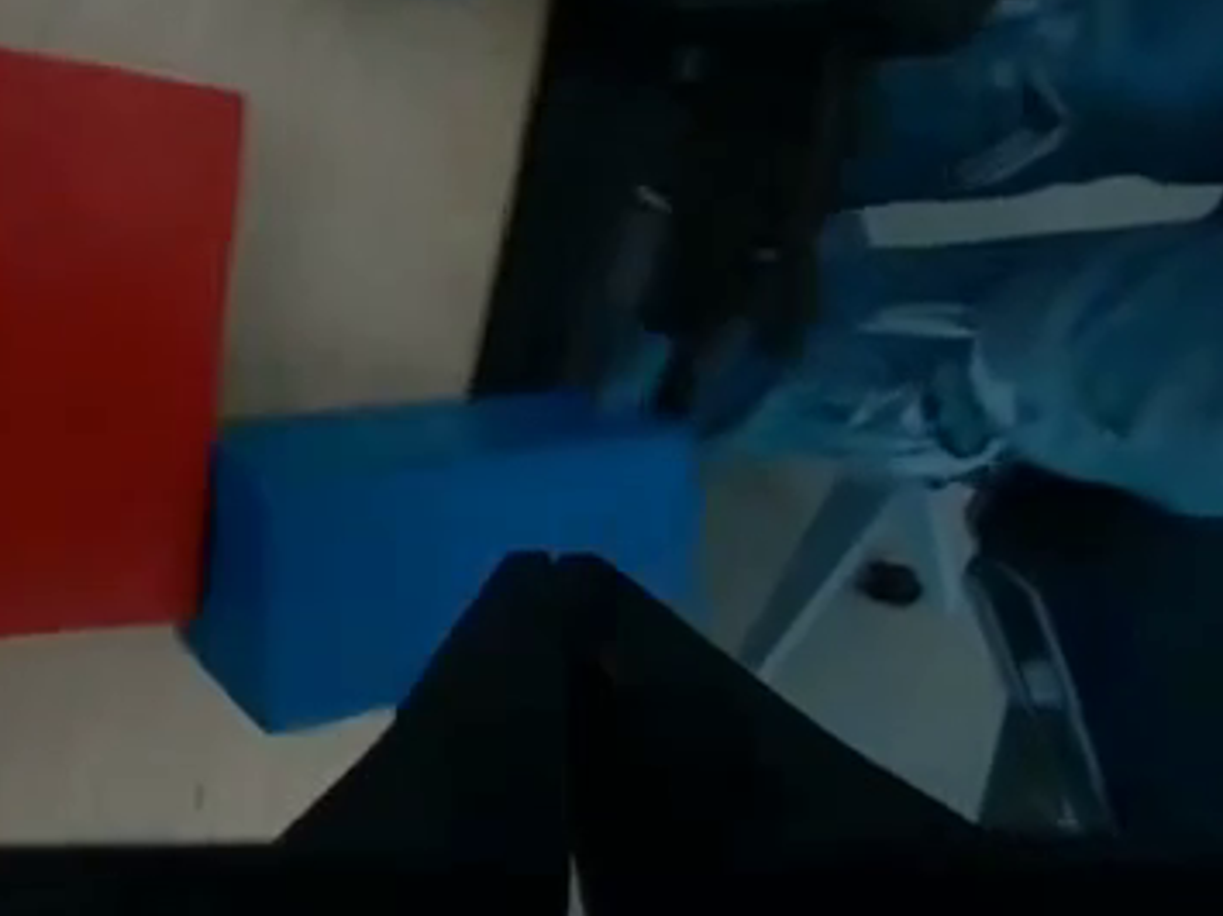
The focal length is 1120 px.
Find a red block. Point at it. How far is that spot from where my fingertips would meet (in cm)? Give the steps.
Where the fingertips would meet: at (563, 597), depth ≈ 11.0 cm
Red block: at (87, 153), depth ≈ 12.1 cm
Forward = object depth - fingertip depth = 12.1 - 11.0 = 1.1 cm
Right of the fingertips ≈ -5.0 cm
Down from the fingertips ≈ -4.6 cm
Straight-line distance = sqrt(forward^2 + right^2 + down^2) = sqrt(1.1^2 + (-5.0)^2 + (-4.6)^2) = 6.9 cm
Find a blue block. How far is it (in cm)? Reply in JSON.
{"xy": [377, 501], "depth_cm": 13.0}
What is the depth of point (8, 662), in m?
0.137
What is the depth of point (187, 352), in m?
0.129
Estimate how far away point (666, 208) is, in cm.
16.0
